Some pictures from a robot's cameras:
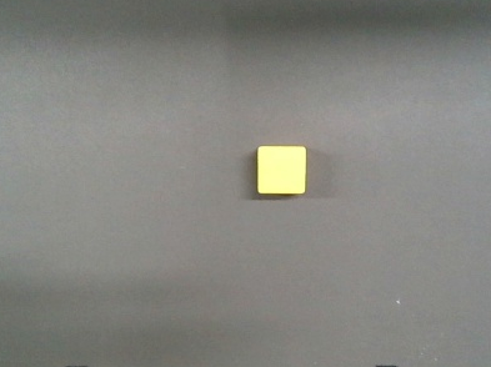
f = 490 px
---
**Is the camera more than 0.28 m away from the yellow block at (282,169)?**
Yes.

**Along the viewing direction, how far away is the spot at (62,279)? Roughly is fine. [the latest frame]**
Approximately 0.59 m.

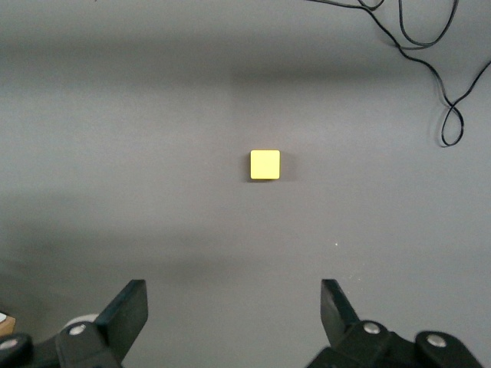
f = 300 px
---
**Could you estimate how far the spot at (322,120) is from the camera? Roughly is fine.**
Approximately 0.55 m.

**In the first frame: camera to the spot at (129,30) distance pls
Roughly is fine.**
Approximately 0.56 m.

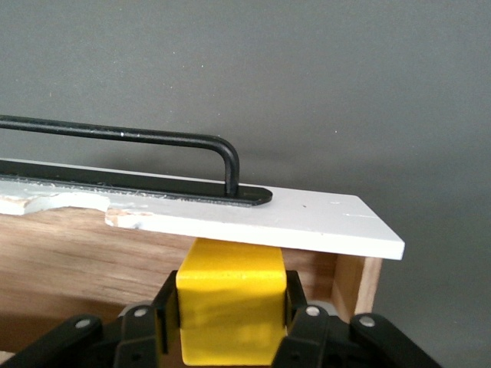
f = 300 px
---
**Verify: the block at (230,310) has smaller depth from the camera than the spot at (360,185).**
Yes.

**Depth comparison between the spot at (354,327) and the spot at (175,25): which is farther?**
The spot at (175,25).

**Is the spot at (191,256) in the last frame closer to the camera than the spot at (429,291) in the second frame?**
Yes.

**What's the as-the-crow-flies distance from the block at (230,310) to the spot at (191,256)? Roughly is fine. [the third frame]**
Approximately 0.03 m.

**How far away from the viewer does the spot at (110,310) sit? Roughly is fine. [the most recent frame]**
Approximately 0.22 m.

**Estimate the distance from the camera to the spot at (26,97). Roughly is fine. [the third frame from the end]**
Approximately 0.57 m.

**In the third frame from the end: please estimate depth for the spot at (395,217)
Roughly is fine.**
Approximately 0.56 m.

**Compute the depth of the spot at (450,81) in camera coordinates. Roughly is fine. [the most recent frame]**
Approximately 0.29 m.

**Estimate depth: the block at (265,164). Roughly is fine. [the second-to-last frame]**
Approximately 0.52 m.

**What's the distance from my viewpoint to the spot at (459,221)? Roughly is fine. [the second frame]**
Approximately 0.56 m.

